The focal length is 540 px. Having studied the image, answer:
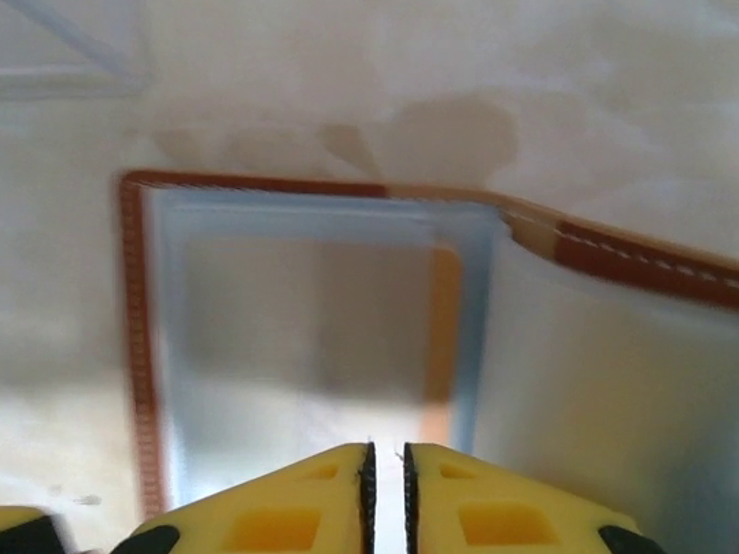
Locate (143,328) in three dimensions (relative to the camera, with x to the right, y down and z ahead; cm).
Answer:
(-5.4, 1.2, 13.1)

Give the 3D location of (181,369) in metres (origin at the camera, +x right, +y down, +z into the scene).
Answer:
(-0.045, 0.022, 0.133)

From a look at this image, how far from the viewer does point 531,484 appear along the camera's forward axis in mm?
73

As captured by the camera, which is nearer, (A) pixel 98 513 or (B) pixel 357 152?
(B) pixel 357 152

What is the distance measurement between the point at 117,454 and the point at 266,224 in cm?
7.7

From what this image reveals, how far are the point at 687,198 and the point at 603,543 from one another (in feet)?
0.24

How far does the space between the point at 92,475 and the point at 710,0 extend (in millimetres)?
178

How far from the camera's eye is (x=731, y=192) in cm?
10.1

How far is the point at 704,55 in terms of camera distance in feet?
0.31

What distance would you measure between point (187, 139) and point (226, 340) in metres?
0.05

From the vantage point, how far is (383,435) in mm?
128

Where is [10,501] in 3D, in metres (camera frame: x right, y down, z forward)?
(-0.101, 0.063, 0.155)

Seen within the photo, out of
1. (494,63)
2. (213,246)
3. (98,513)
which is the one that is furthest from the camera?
(98,513)

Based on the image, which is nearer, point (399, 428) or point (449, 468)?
point (449, 468)

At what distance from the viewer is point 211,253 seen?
0.12 m

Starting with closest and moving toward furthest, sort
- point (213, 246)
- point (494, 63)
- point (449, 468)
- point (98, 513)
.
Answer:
point (449, 468) < point (494, 63) < point (213, 246) < point (98, 513)

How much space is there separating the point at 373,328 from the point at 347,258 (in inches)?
0.67

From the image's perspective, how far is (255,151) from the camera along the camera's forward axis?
11.4 cm

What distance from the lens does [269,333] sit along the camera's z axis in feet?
0.41

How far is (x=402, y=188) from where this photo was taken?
0.11 m

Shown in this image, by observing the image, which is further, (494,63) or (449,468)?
(494,63)

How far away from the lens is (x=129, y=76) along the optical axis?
11.3 centimetres

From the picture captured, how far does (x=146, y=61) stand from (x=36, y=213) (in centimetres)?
4.6
